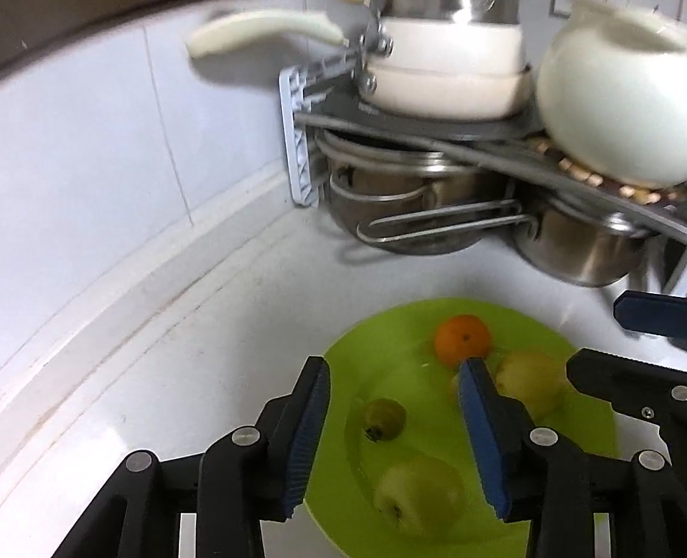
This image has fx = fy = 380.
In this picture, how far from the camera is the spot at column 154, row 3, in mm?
I'd estimate 254 millimetres.
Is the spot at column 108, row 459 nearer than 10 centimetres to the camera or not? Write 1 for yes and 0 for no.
0
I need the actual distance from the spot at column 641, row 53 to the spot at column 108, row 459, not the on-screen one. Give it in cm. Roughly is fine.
~46 centimetres
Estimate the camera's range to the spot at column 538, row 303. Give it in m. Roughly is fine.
0.31 metres.
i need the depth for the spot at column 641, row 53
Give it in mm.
142 millimetres, roughly.
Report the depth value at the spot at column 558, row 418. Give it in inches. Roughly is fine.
9 inches from the camera.
